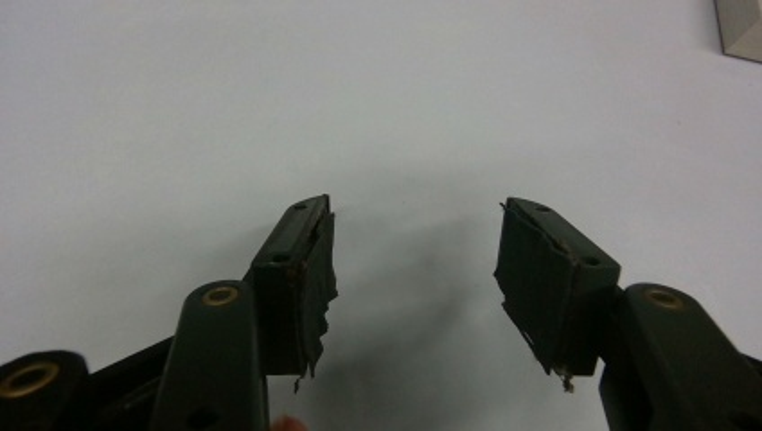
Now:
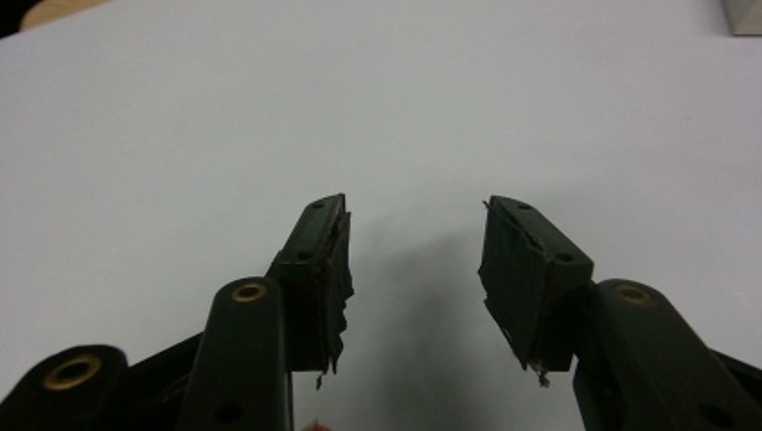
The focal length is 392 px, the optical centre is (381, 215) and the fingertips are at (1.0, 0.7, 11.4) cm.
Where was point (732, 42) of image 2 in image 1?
[723, 60]
